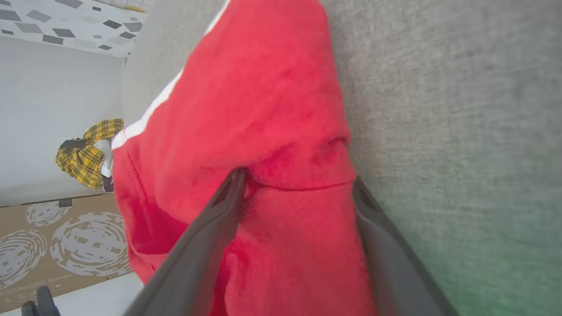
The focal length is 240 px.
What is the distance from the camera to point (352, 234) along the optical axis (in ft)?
0.29

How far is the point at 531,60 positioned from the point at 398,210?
0.06m

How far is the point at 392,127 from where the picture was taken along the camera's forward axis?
0.314 feet

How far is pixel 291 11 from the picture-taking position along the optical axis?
0.321ft

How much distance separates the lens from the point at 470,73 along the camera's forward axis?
0.248ft

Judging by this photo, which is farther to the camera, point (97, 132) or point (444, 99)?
point (97, 132)

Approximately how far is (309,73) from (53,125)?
2.04m

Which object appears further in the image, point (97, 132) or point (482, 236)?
point (97, 132)

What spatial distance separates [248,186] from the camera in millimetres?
109

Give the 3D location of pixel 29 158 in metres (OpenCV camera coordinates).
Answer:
(-1.521, 0.000, 1.421)

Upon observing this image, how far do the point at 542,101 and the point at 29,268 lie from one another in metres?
1.87

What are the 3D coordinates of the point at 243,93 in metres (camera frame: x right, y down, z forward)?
(-0.016, -0.027, 0.101)

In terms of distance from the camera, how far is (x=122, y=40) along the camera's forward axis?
1.25 metres

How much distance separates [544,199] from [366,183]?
0.184 ft

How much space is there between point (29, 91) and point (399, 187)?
2.11 metres

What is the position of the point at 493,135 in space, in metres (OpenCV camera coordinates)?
(0.067, -0.007, 0.073)

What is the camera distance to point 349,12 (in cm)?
10.5

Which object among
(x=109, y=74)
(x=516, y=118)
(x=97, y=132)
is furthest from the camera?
(x=109, y=74)

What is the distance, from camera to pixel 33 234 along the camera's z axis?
4.062 feet

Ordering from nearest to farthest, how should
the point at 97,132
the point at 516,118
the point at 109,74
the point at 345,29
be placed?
the point at 516,118 < the point at 345,29 < the point at 97,132 < the point at 109,74

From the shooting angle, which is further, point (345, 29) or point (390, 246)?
point (345, 29)

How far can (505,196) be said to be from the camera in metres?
0.07

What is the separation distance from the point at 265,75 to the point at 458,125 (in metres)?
0.07
